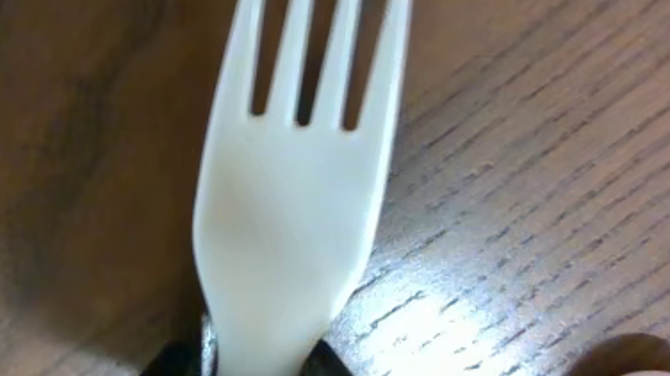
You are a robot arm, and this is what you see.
> Point (x=88, y=81) further away than point (x=572, y=287)?
a. Yes
b. No
b
> What's the z-distance of point (x=88, y=159) from the camera?
a. 21.4 cm
b. 13.1 cm
c. 4.9 cm
d. 8.0 cm
d
> How far back from the lens is point (x=36, y=82)?
a. 25.2 cm
b. 13.7 cm
c. 7.5 cm
c
> What's the depth to point (x=148, y=326)?
a. 2.0 cm
b. 19.4 cm
c. 9.1 cm
d. 4.2 cm
c
> Along the viewing direction, how far away is point (x=476, y=170)?
a. 8.8 cm
b. 4.1 cm
a
> What is the depth value of point (x=612, y=95)?
a. 8.7 cm
b. 5.2 cm
c. 3.1 cm
d. 1.8 cm
a
> what's the real distance point (x=476, y=170) to point (x=88, y=81)
a. 1.5 cm
b. 11.3 cm
c. 2.9 cm
d. 5.7 cm
d
